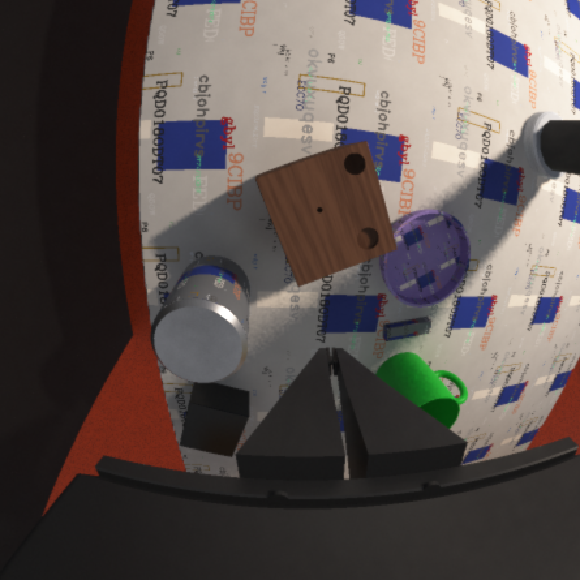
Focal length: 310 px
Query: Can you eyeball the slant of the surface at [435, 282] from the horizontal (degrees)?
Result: 1 deg.
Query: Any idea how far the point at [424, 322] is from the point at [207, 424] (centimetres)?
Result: 28 cm.
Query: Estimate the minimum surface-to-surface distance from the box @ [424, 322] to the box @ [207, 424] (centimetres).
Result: 18 cm.
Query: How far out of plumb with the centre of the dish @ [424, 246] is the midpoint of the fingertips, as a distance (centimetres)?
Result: 14 cm.
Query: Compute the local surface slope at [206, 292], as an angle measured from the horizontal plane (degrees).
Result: 90 deg.
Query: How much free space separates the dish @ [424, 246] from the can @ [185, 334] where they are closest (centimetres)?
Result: 14 cm.
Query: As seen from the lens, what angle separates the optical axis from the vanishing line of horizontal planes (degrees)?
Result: 66 deg.
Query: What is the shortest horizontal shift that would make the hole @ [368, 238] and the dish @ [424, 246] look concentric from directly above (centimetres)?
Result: 10 cm.
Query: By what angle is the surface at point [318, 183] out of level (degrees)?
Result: 0 deg.
